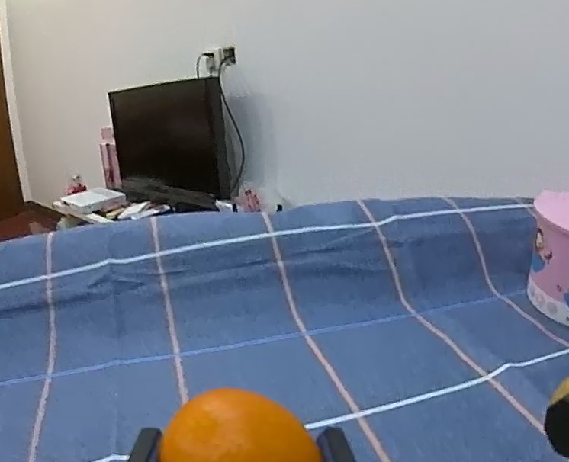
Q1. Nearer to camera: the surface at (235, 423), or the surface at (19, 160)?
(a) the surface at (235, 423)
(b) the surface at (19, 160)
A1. a

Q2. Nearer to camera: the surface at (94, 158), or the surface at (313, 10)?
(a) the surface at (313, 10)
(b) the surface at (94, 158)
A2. a

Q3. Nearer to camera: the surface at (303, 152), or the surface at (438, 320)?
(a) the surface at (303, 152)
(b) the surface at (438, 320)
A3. b

